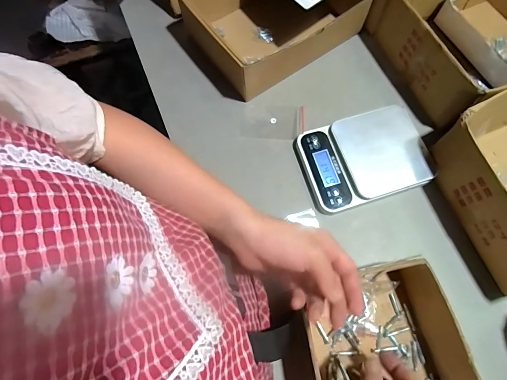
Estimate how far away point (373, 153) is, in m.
0.499
